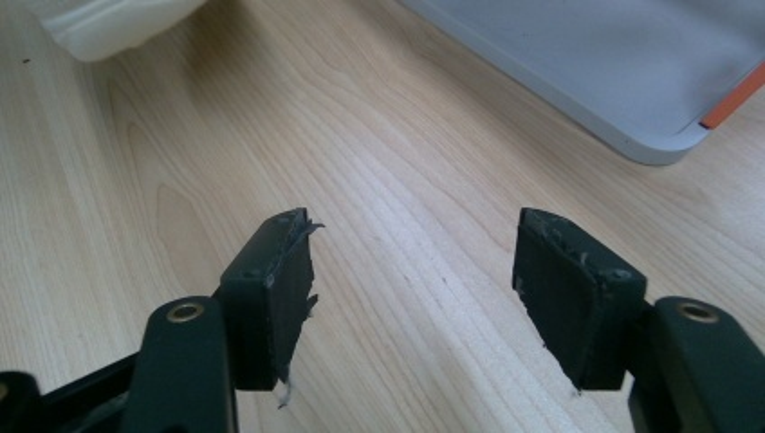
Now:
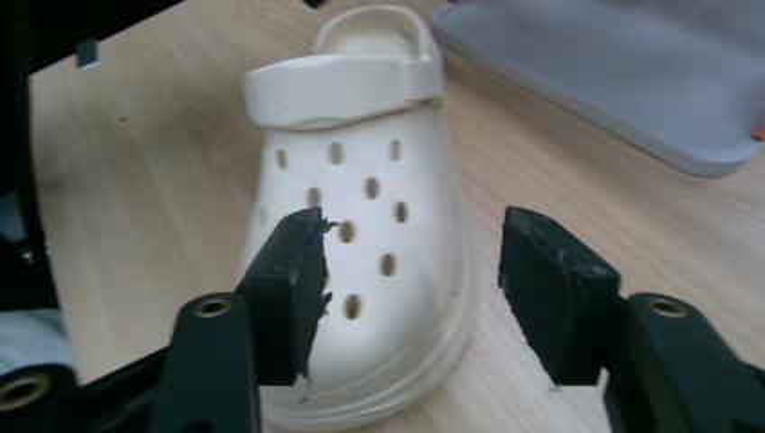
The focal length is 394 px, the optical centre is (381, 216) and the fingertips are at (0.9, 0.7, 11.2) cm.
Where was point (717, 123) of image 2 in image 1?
[667, 106]
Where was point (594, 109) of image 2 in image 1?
[540, 81]
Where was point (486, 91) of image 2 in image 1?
[430, 53]
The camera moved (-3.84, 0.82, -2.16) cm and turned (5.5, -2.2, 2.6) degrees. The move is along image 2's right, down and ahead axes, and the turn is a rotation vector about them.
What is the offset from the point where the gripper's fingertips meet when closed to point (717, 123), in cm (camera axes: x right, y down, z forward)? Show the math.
In image 1: (667, 106)
Lens distortion: small
Corrected for the turn = (667, 106) rotated by (-5.5, 2.2, -2.6) degrees = (679, 130)
Disparity in x = 679 - 717 = -38 px
Pixels from centre = 679 - 381 = 298 px
Depth = (focal length · move right - pixels from centre · move ahead) / disparity = (394 · (-3.84) - 298 · (-2.16)) / (-38) = (-1512.96 - (-643.68)) / (-38) = -869.28 / (-38) = 22.9 cm
Right of the camera ≈ 19.8 cm
Down from the camera ≈ -5.4 cm
From the fingertips = (right, down, depth) - fingertips = (19.8, -5.4, 22.9) - (0.9, 0.7, 11.2) = (18.9, -6.1, 11.7) cm
Between the fingers? no
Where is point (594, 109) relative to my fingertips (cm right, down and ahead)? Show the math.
In image 1: (540, 81)
Lens distortion: small
Corrected for the turn = (540, 81) rotated by (-5.5, 2.2, -2.6) degrees = (548, 113)
Disparity in x = 548 - 594 = -46 px
Pixels from centre = 548 - 381 = 167 px
Depth = (focal length · move right - pixels from centre · move ahead) / disparity = (394 · (-3.84) - 167 · (-2.16)) / (-46) = (-1512.96 - (-360.72)) / (-46) = -1152.24 / (-46) = 25.0 cm
Right of the camera = (x - centre x) · depth / focal length = (594 - 381) · 25.0 / 394 = 13.5 cm
Down from the camera = (y - centre y) · depth / focal length = (109 - 216) · 25.0 / 394 = -6.8 cm
From the fingertips = (right, down, depth) - fingertips = (13.5, -6.8, 25.0) - (0.9, 0.7, 11.2) = (12.6, -7.5, 13.8) cm
Between the fingers? no
